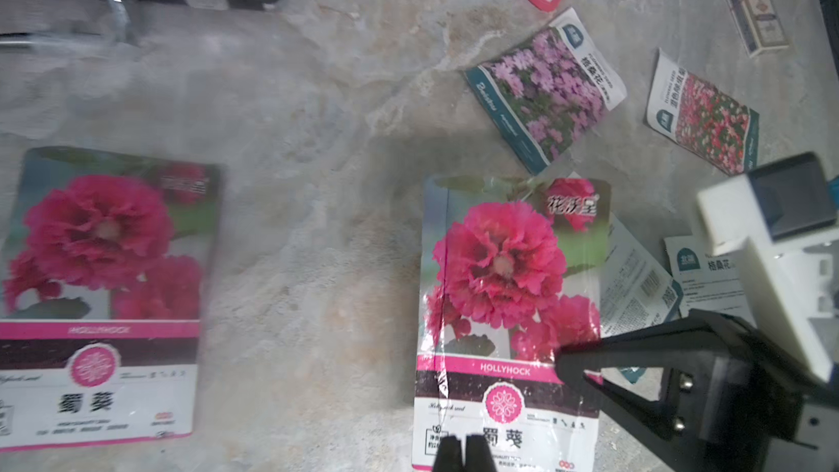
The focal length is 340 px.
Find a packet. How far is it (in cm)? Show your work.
Pixel: (513, 262)
Endpoints: (419, 324), (600, 334)
Apparent span = √((600 - 419)² + (334 - 324)²) = 181 px
Real span ≈ 10.5 cm
Distance = focal length · real span / apparent span = 340 · 10.5 / 181 = 19.7 cm
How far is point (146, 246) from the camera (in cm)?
23.0
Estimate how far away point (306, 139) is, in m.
0.276
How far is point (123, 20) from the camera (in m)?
0.241
